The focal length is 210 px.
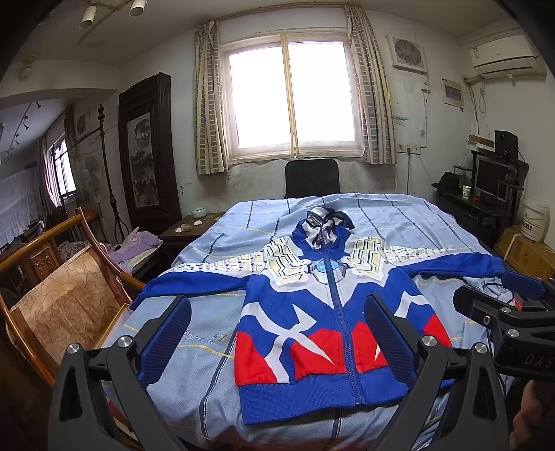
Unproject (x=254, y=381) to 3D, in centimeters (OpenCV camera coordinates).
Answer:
(-2.8, 16.8, 20.5)

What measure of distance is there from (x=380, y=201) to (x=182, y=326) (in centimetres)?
94.1

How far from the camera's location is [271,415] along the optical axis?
0.164 meters

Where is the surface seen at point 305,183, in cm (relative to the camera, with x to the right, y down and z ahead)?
(20.8, -41.1, 164.2)

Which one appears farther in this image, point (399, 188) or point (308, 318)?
point (399, 188)

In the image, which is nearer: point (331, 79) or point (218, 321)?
point (218, 321)

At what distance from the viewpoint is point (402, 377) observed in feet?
0.197

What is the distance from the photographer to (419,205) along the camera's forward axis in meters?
0.771

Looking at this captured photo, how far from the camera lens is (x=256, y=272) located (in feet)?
1.522

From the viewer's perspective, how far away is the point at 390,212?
2.505ft

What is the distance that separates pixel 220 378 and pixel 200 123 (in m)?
1.723

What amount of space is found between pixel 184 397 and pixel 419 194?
1.989 meters

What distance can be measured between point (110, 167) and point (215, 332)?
2299 millimetres

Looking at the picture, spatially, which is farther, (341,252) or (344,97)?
(344,97)

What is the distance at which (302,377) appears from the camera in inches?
8.18

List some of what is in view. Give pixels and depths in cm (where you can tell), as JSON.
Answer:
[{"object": "black chair", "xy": [311, 177], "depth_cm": 162.4}, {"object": "light blue bedsheet", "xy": [193, 375], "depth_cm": 22.9}, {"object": "monitor", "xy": [493, 180]}, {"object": "wooden chair", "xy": [59, 298]}]

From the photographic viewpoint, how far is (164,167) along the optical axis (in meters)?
1.628

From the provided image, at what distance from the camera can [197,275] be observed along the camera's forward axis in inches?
17.74
